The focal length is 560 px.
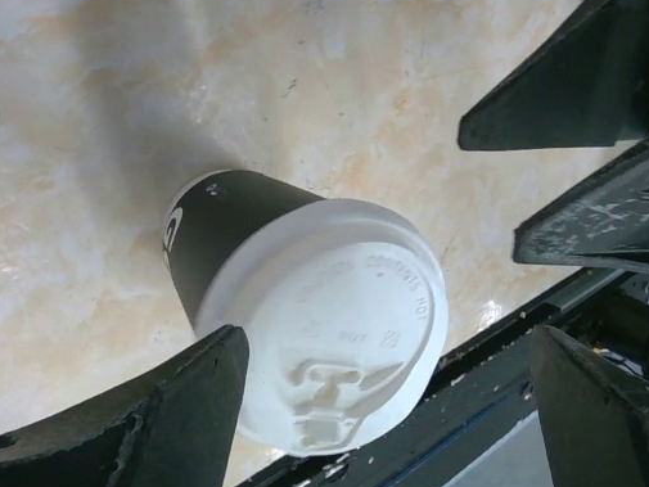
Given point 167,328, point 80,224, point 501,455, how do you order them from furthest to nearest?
point 501,455, point 167,328, point 80,224

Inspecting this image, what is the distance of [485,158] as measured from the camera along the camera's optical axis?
375mm

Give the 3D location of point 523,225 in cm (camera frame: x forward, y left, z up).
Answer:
(14.3, -5.3, 0.5)

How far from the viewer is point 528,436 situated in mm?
572

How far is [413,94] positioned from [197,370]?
0.24m

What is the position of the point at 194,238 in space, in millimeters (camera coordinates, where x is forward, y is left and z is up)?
(215, 48, 2)

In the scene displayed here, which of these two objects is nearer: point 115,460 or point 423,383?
point 115,460

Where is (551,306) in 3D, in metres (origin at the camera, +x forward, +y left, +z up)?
(0.505, -0.217, -0.060)

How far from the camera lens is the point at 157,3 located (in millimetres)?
229

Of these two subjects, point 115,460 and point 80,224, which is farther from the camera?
point 80,224

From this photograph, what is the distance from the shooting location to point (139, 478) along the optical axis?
88 mm

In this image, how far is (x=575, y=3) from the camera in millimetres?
371

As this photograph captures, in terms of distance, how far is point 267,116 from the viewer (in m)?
0.27

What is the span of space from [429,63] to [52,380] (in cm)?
25.2

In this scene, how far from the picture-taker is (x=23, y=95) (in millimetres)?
215

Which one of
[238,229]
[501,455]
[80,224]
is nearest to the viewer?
[238,229]

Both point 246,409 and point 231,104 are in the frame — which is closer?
point 246,409

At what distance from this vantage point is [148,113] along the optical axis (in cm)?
24.1

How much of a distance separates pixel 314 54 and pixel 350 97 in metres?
0.03

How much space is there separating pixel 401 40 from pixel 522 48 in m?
0.11

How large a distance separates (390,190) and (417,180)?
0.070ft

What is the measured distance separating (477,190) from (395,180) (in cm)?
8.1

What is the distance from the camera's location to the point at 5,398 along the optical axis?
249mm
